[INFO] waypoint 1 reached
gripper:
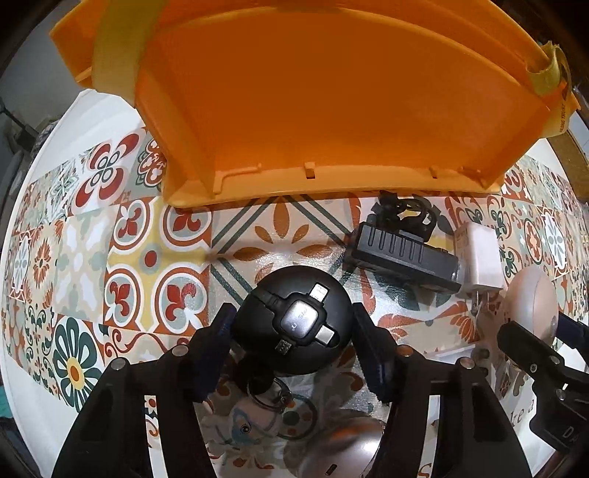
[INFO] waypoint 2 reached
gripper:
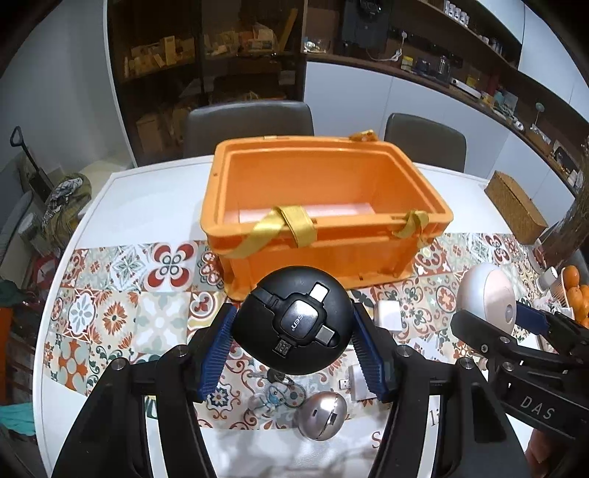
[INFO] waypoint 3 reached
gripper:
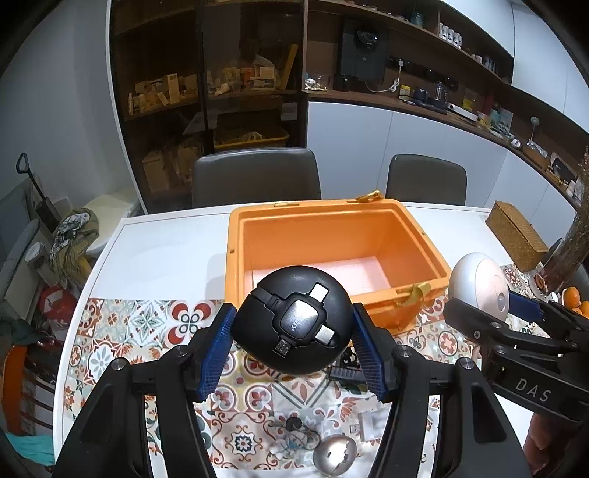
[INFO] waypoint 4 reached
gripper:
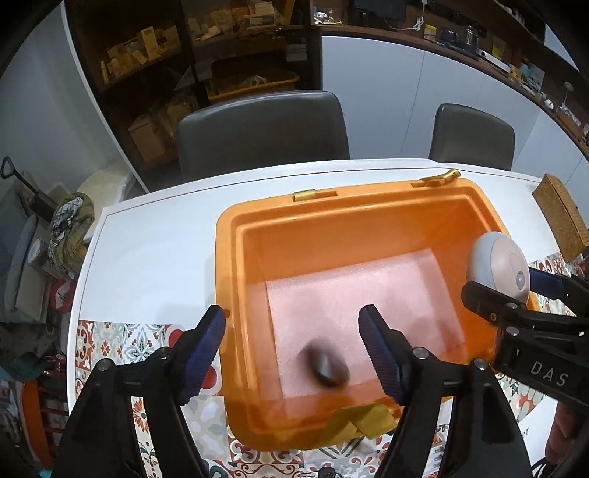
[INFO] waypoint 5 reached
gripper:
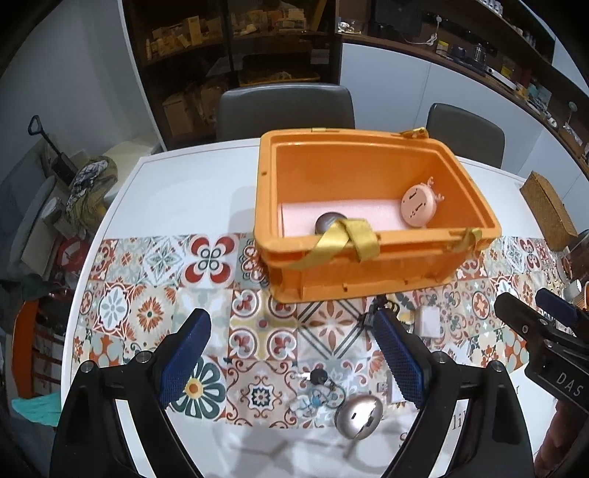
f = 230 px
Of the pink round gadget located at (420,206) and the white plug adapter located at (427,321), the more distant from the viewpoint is the pink round gadget.
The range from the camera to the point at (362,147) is 29.1 centimeters.
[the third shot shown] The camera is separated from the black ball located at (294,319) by 9.6 centimeters.
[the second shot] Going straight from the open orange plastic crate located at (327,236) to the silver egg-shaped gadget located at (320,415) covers 19.6 centimeters.
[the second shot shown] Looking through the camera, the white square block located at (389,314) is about 28.3 centimeters away.
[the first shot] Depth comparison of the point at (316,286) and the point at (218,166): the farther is the point at (218,166).
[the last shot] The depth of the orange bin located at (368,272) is 26.8 centimeters.
